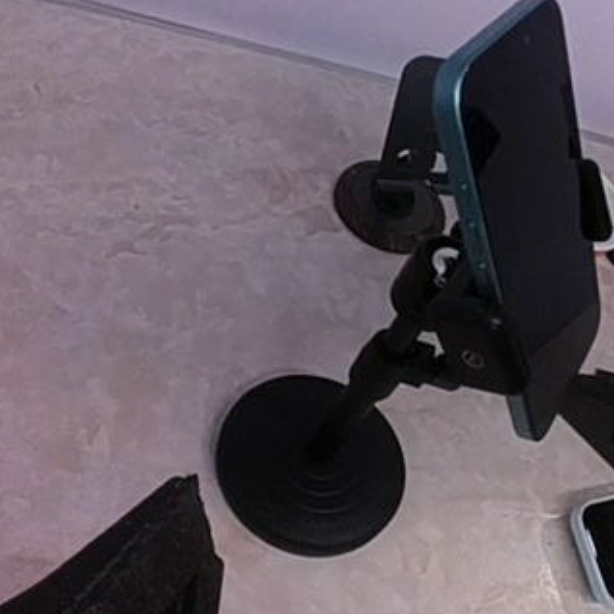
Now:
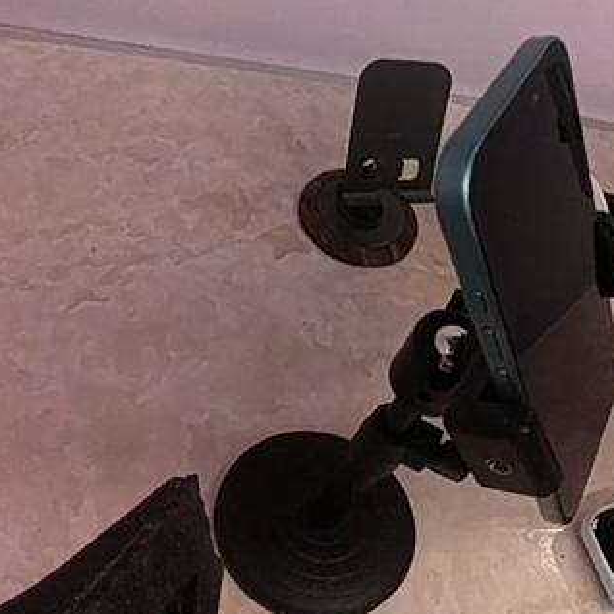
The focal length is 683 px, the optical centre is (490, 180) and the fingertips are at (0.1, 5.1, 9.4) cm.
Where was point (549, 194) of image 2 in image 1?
[537, 129]
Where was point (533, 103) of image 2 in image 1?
[524, 43]
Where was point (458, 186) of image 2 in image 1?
[451, 94]
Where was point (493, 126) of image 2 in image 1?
[485, 50]
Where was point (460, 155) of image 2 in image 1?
[454, 69]
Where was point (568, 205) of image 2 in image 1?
[556, 146]
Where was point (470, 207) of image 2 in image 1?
[460, 114]
